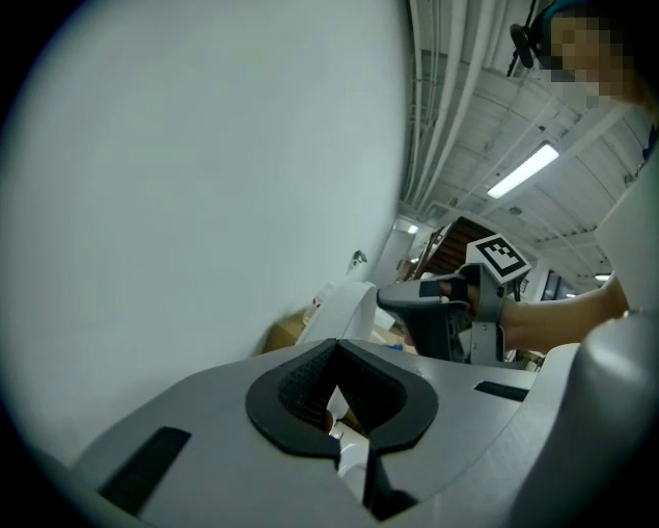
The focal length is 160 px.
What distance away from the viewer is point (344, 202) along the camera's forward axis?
0.769 m

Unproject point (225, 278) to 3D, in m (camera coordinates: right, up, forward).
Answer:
(-0.253, -0.034, 0.343)

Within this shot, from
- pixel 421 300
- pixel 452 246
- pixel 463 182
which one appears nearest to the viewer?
pixel 421 300

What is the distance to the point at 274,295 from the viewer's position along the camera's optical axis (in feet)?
1.828

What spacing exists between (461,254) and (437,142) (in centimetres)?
326.4

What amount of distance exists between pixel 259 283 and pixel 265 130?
0.407m

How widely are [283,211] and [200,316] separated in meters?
0.353

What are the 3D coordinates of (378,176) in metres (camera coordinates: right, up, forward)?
(0.377, 0.685, 1.094)

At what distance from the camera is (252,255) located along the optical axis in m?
0.396

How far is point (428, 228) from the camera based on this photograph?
4210 mm

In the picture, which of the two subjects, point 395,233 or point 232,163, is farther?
point 395,233

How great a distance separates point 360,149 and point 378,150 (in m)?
0.324

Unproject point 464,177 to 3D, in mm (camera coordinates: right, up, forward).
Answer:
(2104, 1361, 1792)

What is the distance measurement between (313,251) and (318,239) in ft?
0.181

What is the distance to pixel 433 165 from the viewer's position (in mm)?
1755

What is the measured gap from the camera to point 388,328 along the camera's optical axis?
1.817m

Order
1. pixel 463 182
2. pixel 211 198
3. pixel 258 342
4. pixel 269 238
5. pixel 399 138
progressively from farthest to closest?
pixel 463 182, pixel 399 138, pixel 258 342, pixel 269 238, pixel 211 198

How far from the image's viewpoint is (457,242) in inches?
126.96

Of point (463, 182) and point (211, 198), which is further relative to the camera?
point (463, 182)

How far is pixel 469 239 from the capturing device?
2.953m

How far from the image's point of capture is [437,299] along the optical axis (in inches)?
5.79

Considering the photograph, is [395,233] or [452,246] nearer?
[452,246]

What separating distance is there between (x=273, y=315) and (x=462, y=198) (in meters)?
3.442
